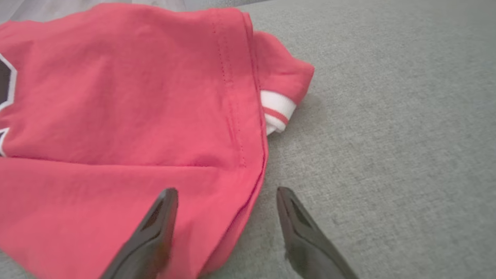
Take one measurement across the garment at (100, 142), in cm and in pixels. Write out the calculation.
Real span ≈ 14.5 cm
Opposite edges: (39, 278), (161, 9)
Span in the image = √((161 − 39)² + (278 − 9)²) = 295 px
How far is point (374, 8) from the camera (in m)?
0.238
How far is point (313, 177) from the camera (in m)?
0.130
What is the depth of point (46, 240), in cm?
10.7
